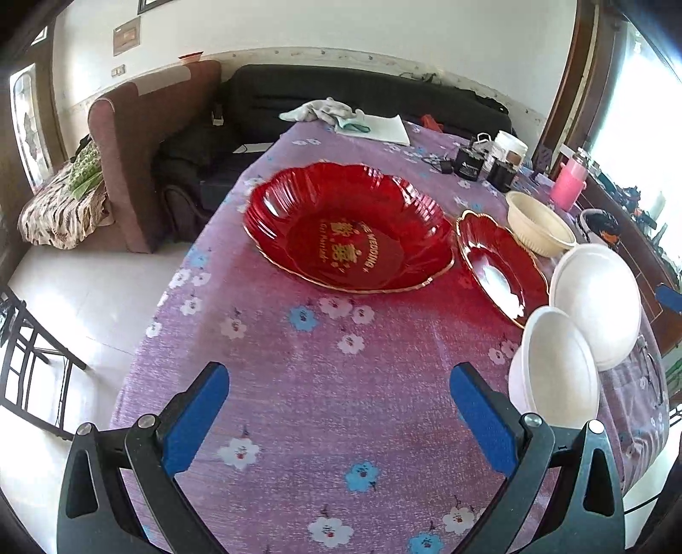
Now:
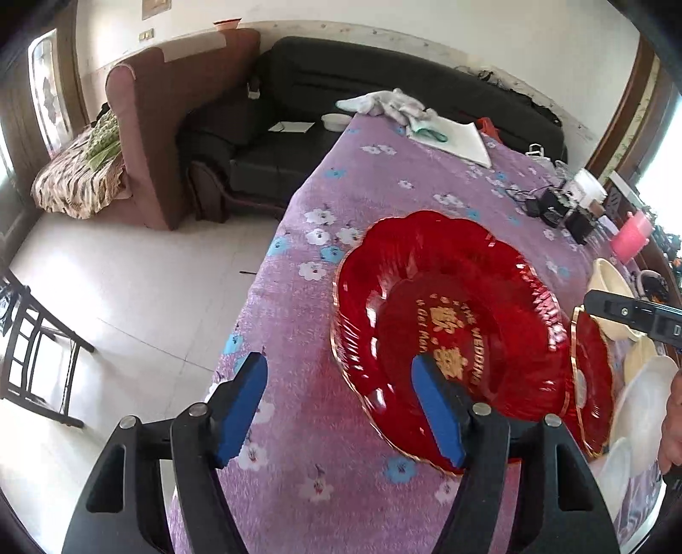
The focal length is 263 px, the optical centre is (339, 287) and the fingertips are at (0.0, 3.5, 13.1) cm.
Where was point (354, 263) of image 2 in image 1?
[264, 191]
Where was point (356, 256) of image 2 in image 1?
[266, 187]
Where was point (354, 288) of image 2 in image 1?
[266, 205]
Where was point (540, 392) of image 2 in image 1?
[423, 265]
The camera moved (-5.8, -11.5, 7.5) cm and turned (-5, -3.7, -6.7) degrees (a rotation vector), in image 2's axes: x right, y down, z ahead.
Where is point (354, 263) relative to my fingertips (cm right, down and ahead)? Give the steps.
Same point in image 1: (264, 191)
Lens distortion: too large to triangulate
Depth by eye: about 17.2 cm
Right of the camera = (x - centre x) * depth / focal length = (354 - 339) * 17.2 / 263 = 1.0 cm
Down from the camera = (y - centre y) * depth / focal length = (263 - 287) * 17.2 / 263 = -1.6 cm
Offset = (right, down, depth) - fingertips = (1.0, -1.6, 17.2) - (0.0, 3.5, 13.1) = (1.0, -5.1, 4.1) cm
Between the fingers? no
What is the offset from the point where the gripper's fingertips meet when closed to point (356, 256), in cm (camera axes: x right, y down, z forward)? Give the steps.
Same point in image 1: (266, 187)
Lens distortion: too large to triangulate
Depth by eye: about 17.5 cm
Right of the camera = (x - centre x) * depth / focal length = (356 - 339) * 17.5 / 263 = 1.1 cm
Down from the camera = (y - centre y) * depth / focal length = (256 - 287) * 17.5 / 263 = -2.1 cm
Offset = (right, down, depth) - fingertips = (1.1, -2.1, 17.5) - (0.0, 3.5, 13.1) = (1.1, -5.6, 4.4) cm
Between the fingers? no
